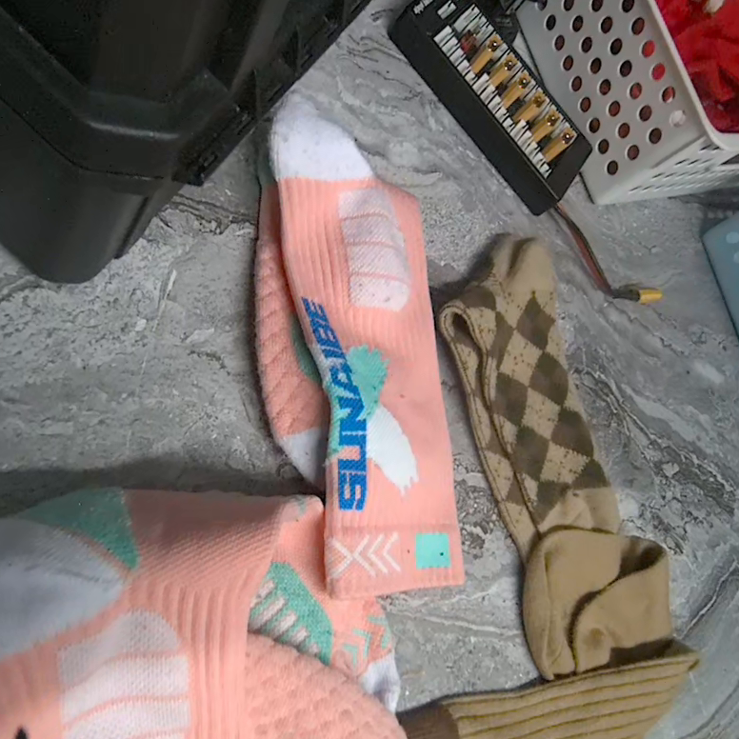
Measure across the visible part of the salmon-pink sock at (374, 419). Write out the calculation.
Actual size ≈ 19.6 cm
Edges: (336, 126), (397, 591)
Size in the image = √((397 - 336)² + (591 - 126)²) = 469 px
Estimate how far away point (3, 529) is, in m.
0.188
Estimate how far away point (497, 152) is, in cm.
39.4
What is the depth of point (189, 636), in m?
0.208
